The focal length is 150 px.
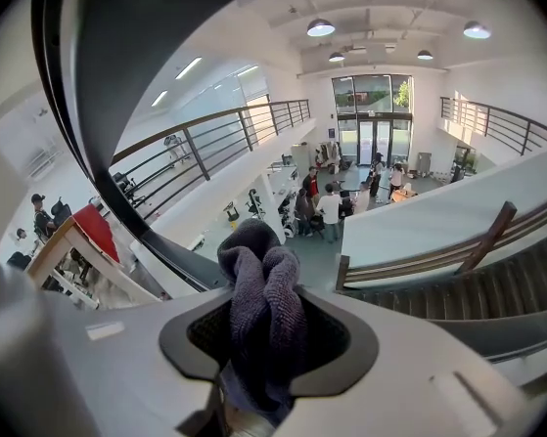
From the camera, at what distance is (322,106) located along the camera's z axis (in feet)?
17.28

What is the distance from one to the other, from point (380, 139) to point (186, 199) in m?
7.60

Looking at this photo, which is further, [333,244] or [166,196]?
[333,244]

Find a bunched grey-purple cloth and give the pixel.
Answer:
(264, 294)

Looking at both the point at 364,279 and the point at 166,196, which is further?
the point at 364,279

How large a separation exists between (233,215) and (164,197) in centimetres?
476.0

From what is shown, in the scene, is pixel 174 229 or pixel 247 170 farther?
pixel 247 170

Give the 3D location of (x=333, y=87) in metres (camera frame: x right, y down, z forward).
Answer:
(2.484, -5.404, 4.658)

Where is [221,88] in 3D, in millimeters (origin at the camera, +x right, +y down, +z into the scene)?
(-1681, -4272, 3744)

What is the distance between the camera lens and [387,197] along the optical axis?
443.1 centimetres

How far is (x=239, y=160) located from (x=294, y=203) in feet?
8.17

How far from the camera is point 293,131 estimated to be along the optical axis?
154.48 inches

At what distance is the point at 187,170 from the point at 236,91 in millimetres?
3960

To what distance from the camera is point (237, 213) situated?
6357mm

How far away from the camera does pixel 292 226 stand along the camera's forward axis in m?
4.33

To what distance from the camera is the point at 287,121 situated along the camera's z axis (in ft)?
14.46

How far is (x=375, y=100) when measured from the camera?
434.9 cm

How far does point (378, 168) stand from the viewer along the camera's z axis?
403.9 cm
